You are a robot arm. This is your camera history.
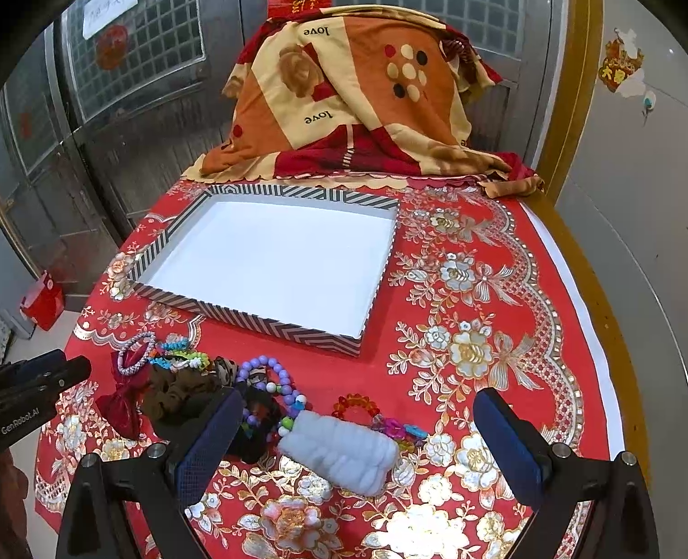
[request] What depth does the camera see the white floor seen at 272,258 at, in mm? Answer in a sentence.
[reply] I'd estimate 350 millimeters.
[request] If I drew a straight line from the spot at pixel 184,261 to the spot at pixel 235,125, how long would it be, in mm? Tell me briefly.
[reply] Somewhere around 359 millimeters.
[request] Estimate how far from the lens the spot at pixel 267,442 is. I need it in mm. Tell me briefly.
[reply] Maybe 199 millimeters.
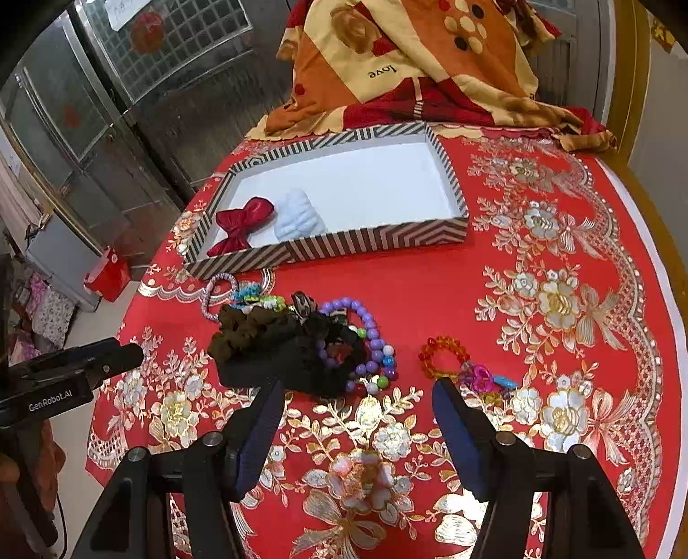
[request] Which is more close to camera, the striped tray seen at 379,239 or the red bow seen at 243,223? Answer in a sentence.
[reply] The striped tray is closer to the camera.
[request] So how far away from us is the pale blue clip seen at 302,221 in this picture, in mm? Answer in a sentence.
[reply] It's about 284 millimeters away.
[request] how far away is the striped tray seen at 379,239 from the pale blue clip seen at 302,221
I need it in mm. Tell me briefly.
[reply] Best guess: 81 millimeters.
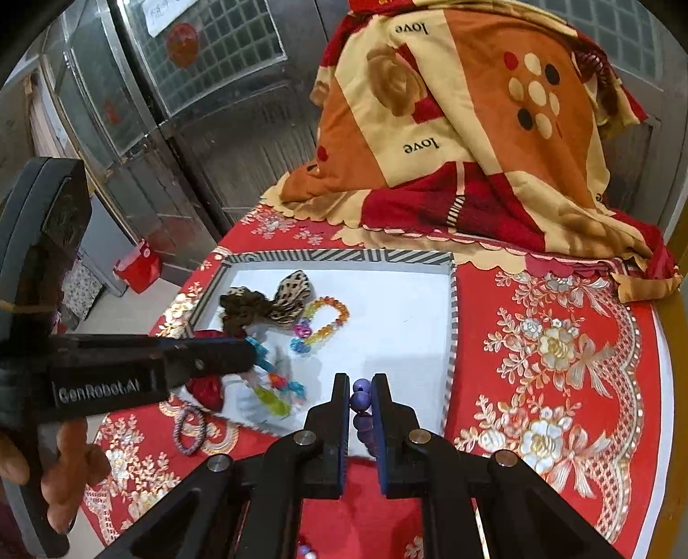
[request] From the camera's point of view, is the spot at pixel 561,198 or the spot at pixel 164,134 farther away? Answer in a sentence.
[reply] My answer is the spot at pixel 164,134.
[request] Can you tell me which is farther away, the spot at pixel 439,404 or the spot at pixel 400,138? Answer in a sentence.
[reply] The spot at pixel 400,138 lies farther out.
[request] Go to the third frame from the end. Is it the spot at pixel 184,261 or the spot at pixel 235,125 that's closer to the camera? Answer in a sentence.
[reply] It's the spot at pixel 184,261.
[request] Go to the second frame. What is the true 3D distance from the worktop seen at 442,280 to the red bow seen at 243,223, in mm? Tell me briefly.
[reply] Close to 252 millimeters.
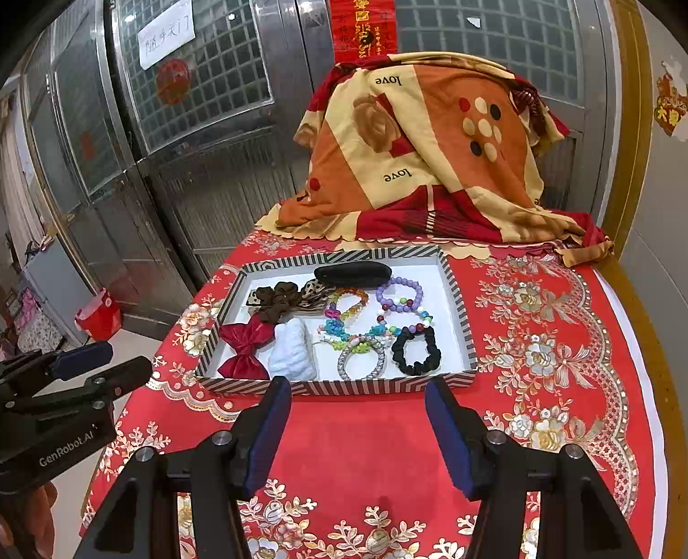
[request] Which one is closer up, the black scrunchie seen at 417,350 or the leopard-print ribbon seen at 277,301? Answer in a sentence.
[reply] The black scrunchie is in front.
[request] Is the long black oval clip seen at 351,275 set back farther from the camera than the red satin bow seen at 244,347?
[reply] yes
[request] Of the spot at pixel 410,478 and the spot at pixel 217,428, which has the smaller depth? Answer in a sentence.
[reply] The spot at pixel 410,478 sits closer.
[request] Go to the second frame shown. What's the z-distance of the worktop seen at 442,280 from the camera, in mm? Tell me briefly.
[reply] Approximately 249 millimeters.
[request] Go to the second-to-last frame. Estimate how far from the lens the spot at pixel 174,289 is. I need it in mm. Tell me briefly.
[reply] Close to 1921 millimeters.
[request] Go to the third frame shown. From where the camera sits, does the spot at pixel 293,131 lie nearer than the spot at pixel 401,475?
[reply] no
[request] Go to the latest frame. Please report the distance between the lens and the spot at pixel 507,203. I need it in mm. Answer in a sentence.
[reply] The camera is 450 millimeters from the spot at pixel 507,203.
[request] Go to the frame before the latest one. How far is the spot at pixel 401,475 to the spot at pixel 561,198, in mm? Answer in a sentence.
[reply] It comes to 403 millimeters.
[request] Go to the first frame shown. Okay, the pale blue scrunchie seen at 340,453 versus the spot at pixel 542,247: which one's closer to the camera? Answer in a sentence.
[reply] The pale blue scrunchie seen at 340,453 is the nearer one.
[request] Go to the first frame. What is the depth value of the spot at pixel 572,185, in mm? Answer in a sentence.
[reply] Its depth is about 587 millimeters.
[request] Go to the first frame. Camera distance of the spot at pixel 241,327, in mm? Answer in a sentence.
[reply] The spot at pixel 241,327 sits about 284 millimeters away.
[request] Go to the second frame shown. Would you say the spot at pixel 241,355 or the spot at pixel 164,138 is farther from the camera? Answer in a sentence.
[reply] The more distant is the spot at pixel 164,138.
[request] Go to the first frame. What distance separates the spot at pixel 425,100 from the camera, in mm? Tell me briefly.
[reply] 476 millimeters.
